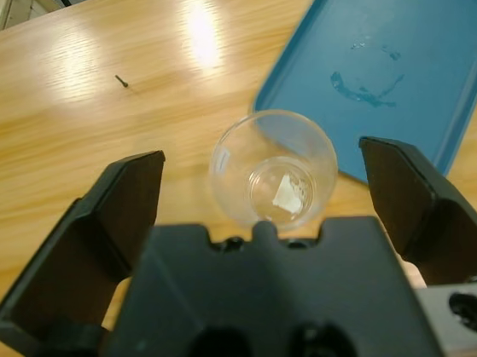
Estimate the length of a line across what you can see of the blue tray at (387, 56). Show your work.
Physical span ≈ 17.2 cm
Edges: (298, 28), (476, 100)
Span in the image = √((476 - 298)² + (100 - 28)²) = 192 px
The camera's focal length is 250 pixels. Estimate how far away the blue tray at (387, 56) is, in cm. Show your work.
Distance = focal length · physical span / span in the image = 250 · 17.2 / 192 = 22.4 cm
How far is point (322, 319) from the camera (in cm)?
4.1
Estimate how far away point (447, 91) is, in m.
0.220
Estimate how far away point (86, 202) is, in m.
0.075
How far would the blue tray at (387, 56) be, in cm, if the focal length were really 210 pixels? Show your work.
Distance = focal length · physical span / span in the image = 210 · 17.2 / 192 = 18.8 cm
